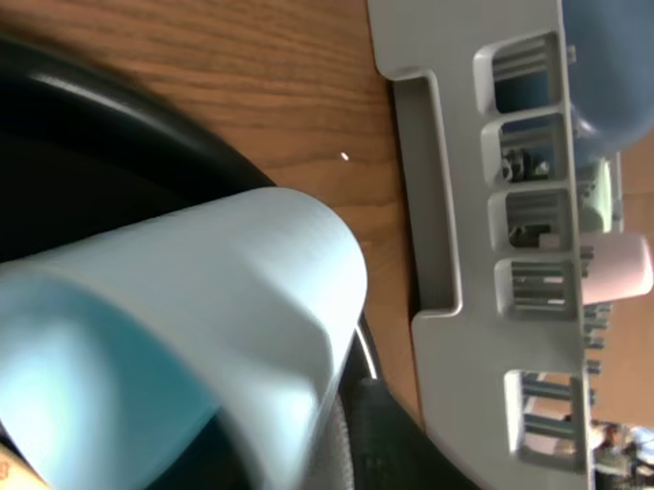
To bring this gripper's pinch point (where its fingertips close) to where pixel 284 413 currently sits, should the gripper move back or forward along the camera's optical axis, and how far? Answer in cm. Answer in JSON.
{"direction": "back", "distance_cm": 1.9}

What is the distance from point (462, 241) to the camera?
0.887 ft

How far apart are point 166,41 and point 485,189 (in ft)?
0.604

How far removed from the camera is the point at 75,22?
0.128 metres

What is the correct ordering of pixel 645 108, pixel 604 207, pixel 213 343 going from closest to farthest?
pixel 213 343 < pixel 645 108 < pixel 604 207

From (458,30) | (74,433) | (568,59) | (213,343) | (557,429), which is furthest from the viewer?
(568,59)

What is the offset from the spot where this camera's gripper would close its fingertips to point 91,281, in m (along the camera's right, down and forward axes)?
(-0.037, -0.028, -0.019)

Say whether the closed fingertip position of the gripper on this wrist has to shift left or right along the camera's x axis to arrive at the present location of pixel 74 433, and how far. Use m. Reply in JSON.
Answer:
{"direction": "left", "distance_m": 0.057}

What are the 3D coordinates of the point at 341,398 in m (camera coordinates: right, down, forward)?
(0.007, 0.078, 0.224)

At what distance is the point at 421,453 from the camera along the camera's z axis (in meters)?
0.065

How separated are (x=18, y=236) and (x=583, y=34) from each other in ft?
1.270

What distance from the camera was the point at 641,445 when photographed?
2070 millimetres

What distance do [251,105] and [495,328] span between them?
0.632 feet

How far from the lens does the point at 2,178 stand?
0.108m

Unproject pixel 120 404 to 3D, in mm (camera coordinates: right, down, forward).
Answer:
(-53, 41, 111)

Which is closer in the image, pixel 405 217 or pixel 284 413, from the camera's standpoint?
pixel 284 413

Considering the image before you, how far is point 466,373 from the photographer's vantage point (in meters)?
0.287

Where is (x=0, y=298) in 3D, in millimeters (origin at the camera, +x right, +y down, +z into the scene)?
(-69, 11, 90)

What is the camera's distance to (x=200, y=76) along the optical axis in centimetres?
16.5

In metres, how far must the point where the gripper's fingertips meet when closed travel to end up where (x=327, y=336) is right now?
0.015

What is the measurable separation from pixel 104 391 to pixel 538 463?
0.885ft

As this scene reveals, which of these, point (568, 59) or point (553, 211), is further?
point (568, 59)

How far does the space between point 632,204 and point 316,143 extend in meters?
0.702

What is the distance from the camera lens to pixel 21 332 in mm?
95

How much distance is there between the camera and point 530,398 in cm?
27.8

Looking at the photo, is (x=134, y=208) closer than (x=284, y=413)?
No
